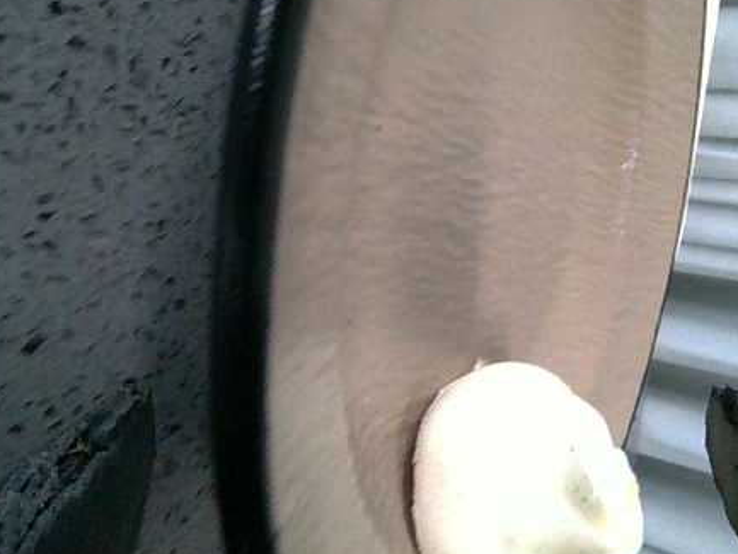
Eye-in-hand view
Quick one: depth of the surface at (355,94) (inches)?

About 3.0 in

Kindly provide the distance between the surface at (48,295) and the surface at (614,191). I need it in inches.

About 7.1 in

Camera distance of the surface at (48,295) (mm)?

About 93 mm

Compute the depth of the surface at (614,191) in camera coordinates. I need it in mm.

About 221 mm

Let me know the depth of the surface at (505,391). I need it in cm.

About 13.5 cm

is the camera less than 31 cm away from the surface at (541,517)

Yes

